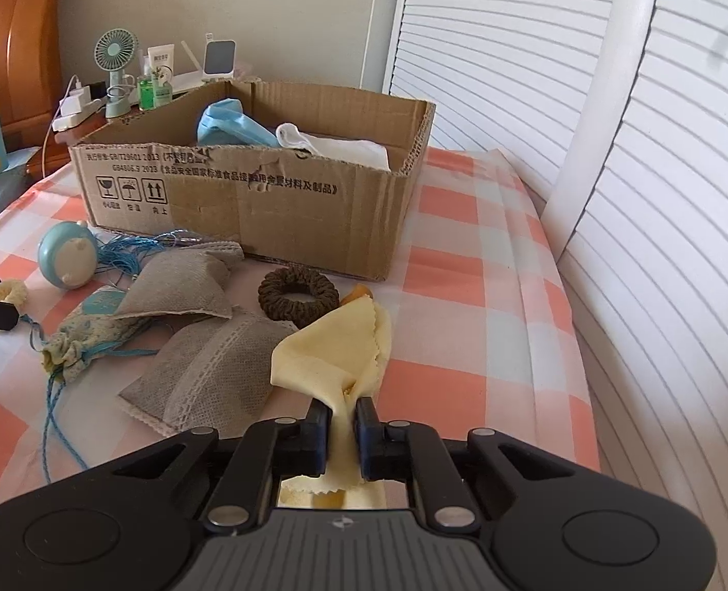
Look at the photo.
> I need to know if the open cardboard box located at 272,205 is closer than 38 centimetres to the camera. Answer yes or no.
Yes
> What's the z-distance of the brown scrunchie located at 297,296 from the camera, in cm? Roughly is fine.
About 23 centimetres
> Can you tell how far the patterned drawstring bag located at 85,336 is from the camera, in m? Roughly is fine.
About 0.16 metres
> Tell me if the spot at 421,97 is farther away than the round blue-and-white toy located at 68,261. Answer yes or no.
Yes
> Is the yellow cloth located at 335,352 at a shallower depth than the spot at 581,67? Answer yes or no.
Yes
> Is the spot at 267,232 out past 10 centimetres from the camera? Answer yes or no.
Yes
